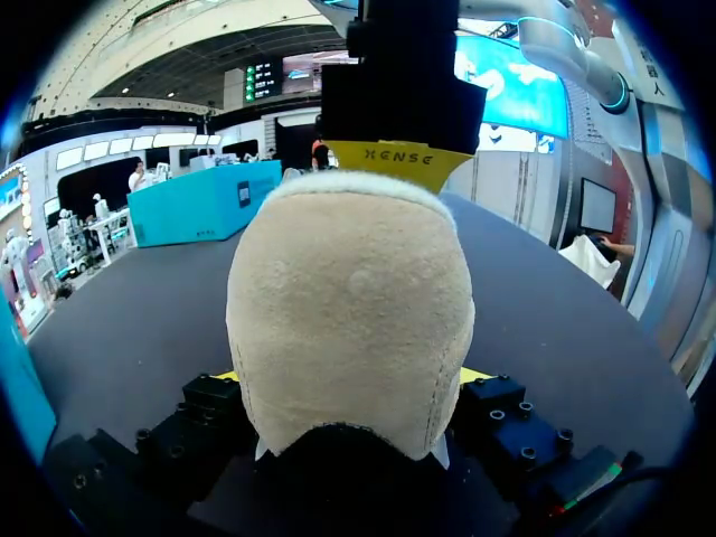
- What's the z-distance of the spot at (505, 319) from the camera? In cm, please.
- 19 cm.
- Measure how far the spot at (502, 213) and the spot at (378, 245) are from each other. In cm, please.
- 450 cm.
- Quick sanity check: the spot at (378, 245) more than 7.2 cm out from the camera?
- No.
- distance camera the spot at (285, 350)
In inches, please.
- 2 in.
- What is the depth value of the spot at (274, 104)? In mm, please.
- 4538 mm.
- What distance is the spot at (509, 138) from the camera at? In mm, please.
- 2823 mm.
